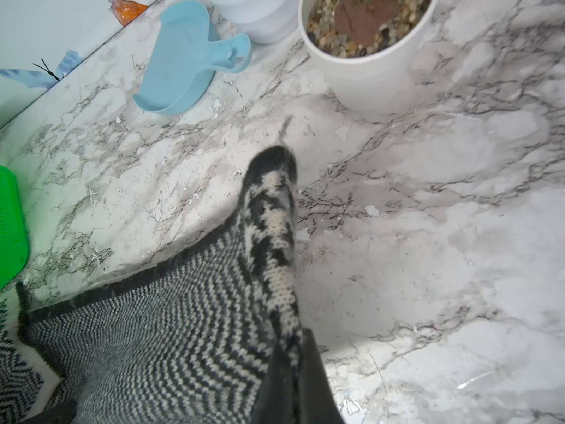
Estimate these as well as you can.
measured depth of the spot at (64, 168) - 40 centimeters
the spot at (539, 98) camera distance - 19 centimeters
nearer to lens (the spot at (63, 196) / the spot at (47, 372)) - the spot at (47, 372)
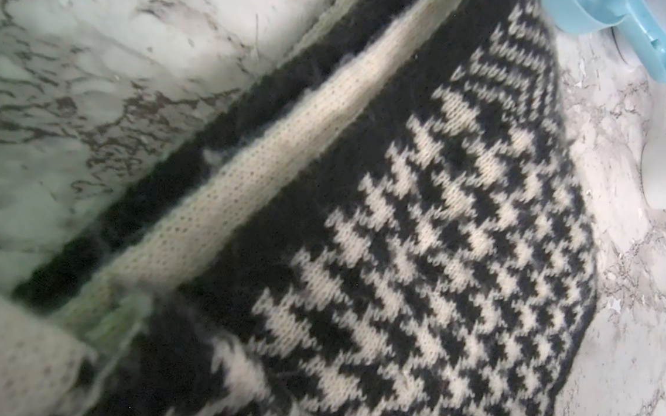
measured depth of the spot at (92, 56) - 11 centimeters
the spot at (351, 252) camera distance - 12 centimeters
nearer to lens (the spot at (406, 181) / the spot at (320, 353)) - the spot at (320, 353)
